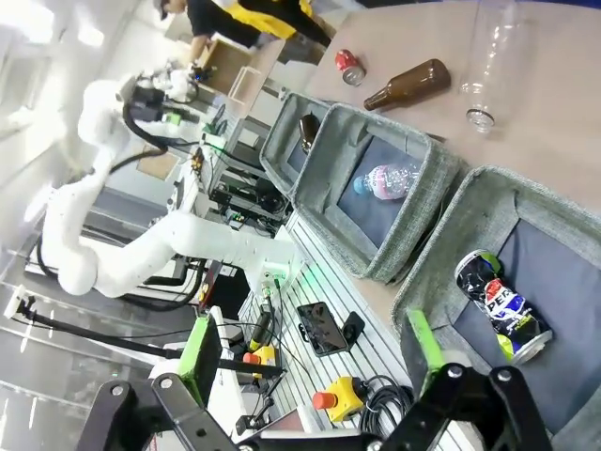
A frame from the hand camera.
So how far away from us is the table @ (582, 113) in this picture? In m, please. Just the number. 0.30
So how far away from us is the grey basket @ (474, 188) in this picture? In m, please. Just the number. 0.35
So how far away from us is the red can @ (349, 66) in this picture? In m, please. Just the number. 0.74
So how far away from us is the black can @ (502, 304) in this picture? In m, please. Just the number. 0.30
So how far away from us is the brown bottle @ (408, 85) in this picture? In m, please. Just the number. 0.54
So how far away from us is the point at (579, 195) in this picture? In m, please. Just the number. 0.29
